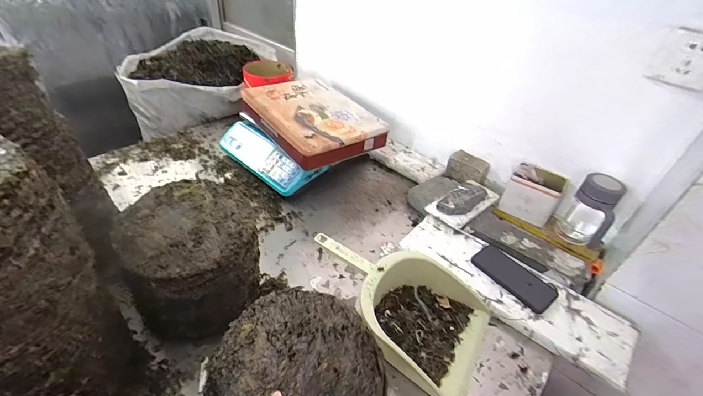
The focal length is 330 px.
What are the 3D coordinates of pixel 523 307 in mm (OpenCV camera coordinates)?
(343, 219, 667)

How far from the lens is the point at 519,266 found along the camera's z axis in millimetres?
746

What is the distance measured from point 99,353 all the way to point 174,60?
116.2 cm

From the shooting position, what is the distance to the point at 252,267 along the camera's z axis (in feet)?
1.895

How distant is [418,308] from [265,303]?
358 millimetres

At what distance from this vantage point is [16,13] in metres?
1.207

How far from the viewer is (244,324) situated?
38.9cm

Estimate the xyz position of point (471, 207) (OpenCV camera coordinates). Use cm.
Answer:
(30.5, 2.5, 85.4)

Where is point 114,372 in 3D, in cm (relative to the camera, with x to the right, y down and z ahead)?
(-32.9, 24.2, 46.4)

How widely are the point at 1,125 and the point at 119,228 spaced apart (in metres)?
0.204

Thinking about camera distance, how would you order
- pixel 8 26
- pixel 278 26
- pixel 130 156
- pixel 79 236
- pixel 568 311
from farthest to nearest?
pixel 278 26 > pixel 8 26 > pixel 130 156 > pixel 568 311 > pixel 79 236

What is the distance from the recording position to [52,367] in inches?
14.78

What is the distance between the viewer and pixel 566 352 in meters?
0.608

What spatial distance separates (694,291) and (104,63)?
1.998 meters

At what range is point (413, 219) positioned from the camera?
2.957 feet

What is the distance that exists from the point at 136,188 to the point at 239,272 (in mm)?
550

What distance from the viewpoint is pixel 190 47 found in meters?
1.316

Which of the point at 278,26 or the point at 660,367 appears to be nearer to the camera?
the point at 660,367

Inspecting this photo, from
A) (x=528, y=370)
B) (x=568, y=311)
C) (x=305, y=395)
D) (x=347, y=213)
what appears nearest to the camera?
(x=305, y=395)

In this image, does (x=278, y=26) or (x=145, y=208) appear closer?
(x=145, y=208)

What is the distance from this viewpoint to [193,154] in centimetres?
104.1

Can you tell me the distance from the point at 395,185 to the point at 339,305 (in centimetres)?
69.0
